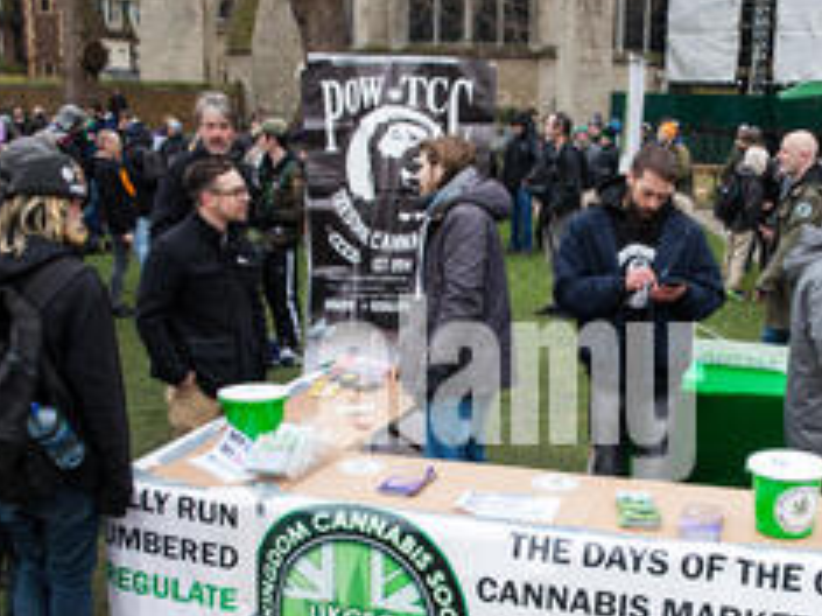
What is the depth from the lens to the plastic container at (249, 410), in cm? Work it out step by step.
Opposite edges: (217, 399), (288, 399)
True size across the view ≈ 24.7 cm
Size in the image = 288 - 217 = 71 px
Focal length ≈ 1100 px
Depth = focal length · true size / size in the image = 1100 · 24.7 / 71 = 382.7 cm
